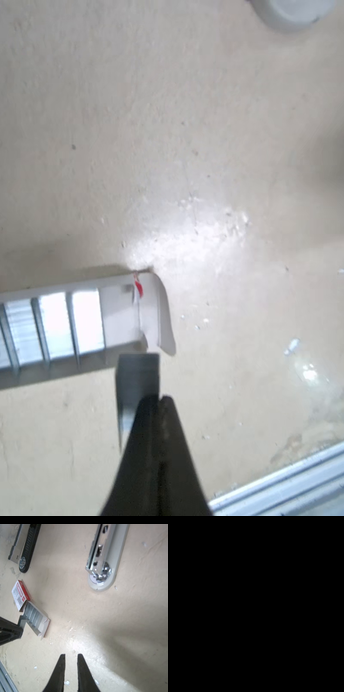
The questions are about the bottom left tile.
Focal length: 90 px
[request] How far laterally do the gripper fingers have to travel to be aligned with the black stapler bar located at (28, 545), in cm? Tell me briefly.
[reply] Probably 10.0 cm to the left.
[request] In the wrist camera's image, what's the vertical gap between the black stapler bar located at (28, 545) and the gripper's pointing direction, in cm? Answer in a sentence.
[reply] Nudge it 10.8 cm up.
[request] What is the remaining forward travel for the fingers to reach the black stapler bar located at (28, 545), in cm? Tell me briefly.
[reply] Approximately 20.5 cm.
